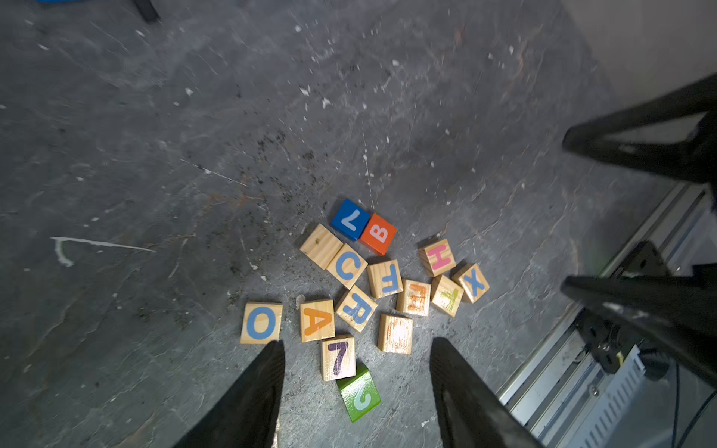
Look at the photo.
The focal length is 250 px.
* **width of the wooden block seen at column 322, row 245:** 2.9 cm
